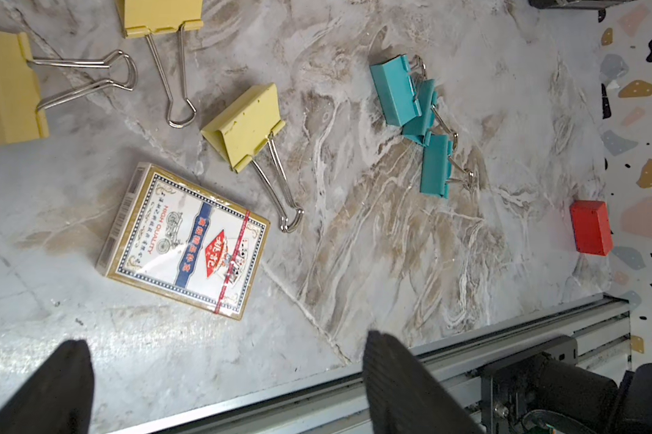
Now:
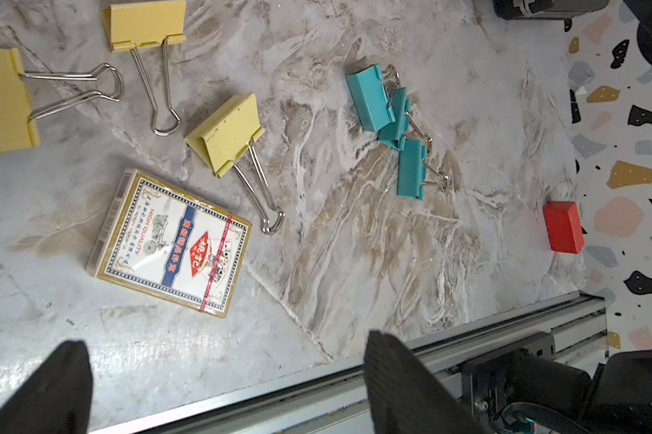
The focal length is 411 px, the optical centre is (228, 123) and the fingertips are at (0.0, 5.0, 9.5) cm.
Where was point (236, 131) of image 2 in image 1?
[255, 124]
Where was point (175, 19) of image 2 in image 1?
[192, 4]
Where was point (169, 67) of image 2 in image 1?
[185, 55]
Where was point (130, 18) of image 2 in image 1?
[145, 2]
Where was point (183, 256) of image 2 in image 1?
[197, 255]
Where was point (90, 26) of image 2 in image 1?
[102, 10]
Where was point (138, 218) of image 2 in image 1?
[151, 215]
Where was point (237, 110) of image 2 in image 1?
[257, 101]
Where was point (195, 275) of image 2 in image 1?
[210, 275]
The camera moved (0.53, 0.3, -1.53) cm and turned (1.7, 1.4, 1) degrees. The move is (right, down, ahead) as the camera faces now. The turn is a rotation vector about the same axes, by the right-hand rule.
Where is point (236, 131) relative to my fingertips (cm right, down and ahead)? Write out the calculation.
Match in image 1: (255, 124)
Lens distortion: small
Corrected for the turn = (255, 124) rotated by (-1.7, -1.4, -1) degrees = (245, 136)
Shift in x = 245 - 236 = 9 px, too small to triangulate
Estimated depth ≈ 27.5 cm
Right of the camera = (x - centre x) * depth / focal length = (236 - 228) * 27.5 / 411 = 0.5 cm
Down from the camera = (y - centre y) * depth / focal length = (131 - 123) * 27.5 / 411 = 0.5 cm
Offset = (right, down, depth) - fingertips = (0.5, 0.5, 27.5) - (0.0, 5.0, 9.5) = (0.5, -4.5, 18.0) cm
If I closed now, would that point be between the fingertips? no
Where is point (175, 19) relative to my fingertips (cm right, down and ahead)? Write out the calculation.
Match in image 1: (192, 4)
Lens distortion: small
Corrected for the turn = (192, 4) rotated by (-1.7, -1.4, -1) degrees = (180, 18)
Shift in x = 180 - 175 = 5 px, too small to triangulate
Estimated depth ≈ 26.5 cm
Right of the camera ≈ -3.4 cm
Down from the camera ≈ -6.3 cm
Offset = (right, down, depth) - fingertips = (-3.4, -6.3, 26.5) - (0.0, 5.0, 9.5) = (-3.4, -11.3, 17.0) cm
If I closed now, would that point be between the fingertips? no
